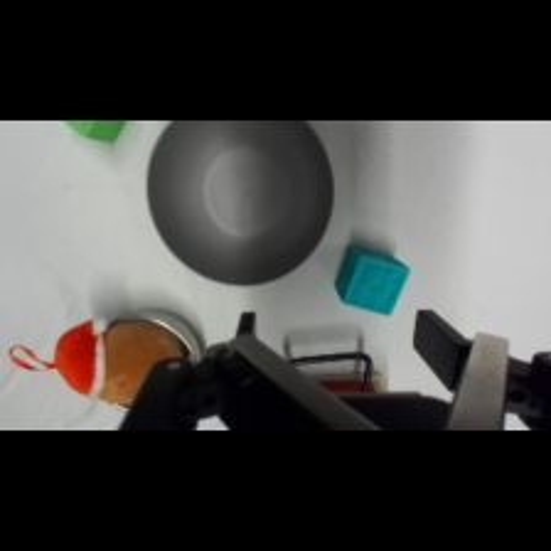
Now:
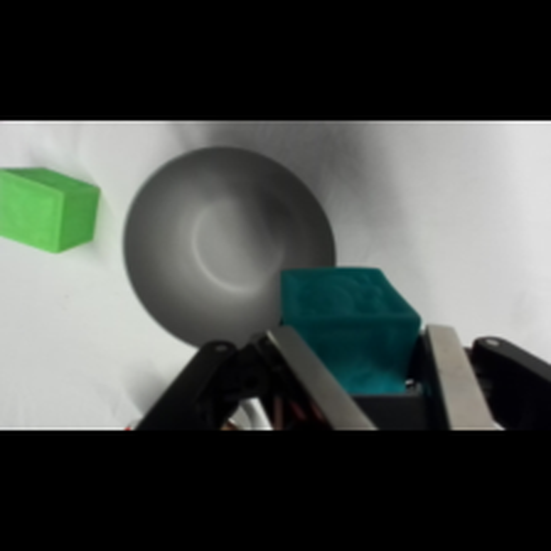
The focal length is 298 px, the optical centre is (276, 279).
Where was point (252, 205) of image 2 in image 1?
[269, 163]
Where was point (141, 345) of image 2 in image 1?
[121, 257]
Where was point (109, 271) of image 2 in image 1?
[117, 177]
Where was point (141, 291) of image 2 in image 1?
[152, 197]
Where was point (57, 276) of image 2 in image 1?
[64, 165]
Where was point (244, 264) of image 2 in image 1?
[245, 212]
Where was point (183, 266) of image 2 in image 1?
[191, 195]
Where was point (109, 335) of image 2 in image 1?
[93, 238]
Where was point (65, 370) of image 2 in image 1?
[33, 259]
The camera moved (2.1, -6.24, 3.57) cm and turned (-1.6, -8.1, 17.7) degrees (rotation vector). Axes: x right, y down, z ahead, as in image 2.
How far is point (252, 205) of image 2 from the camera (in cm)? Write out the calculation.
In image 1: (269, 163)
Lens distortion: small
Corrected for the turn = (269, 163) rotated by (1.6, 8.1, -17.7) degrees = (274, 155)
Shift in y = 155 - 205 = -50 px
Pixels from centre = 155 - 279 = -124 px
Depth = (focal length × move down - pixels from centre × move ahead) / shift = (298 × (-6.24) - (-124) × 3.57) / (-50) = (-1859.52 - (-442.68)) / (-50) = -1416.84 / (-50) = 28.3 cm
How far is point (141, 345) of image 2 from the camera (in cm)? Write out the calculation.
In image 1: (121, 257)
Lens distortion: small
Corrected for the turn = (121, 257) rotated by (1.6, 8.1, -17.7) degrees = (170, 289)
Shift in y = 289 - 345 = -56 px
Pixels from centre = 289 - 279 = 10 px
Depth = (focal length × move down - pixels from centre × move ahead) / shift = (298 × (-6.24) - 10 × 3.57) / (-56) = (-1859.52 - 35.7) / (-56) = -1895.22 / (-56) = 33.8 cm
